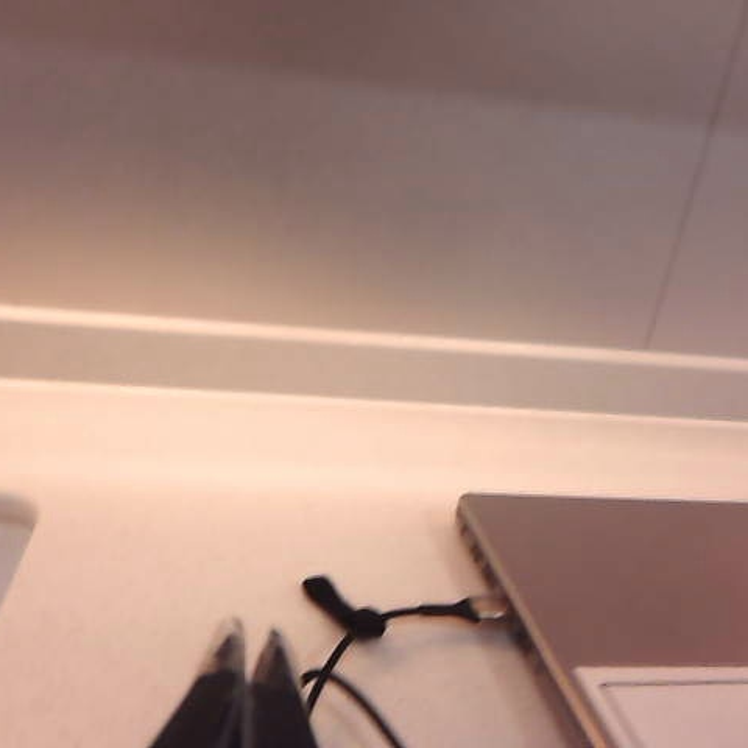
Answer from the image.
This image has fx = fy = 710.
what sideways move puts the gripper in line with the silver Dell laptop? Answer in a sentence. The TCP must translate sideways to align with the silver Dell laptop, by 16.1 centimetres right.
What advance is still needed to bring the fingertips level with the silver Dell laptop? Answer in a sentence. Counting only the direction the gripper points, the silver Dell laptop is ahead of the jaw tips by 16.7 centimetres.
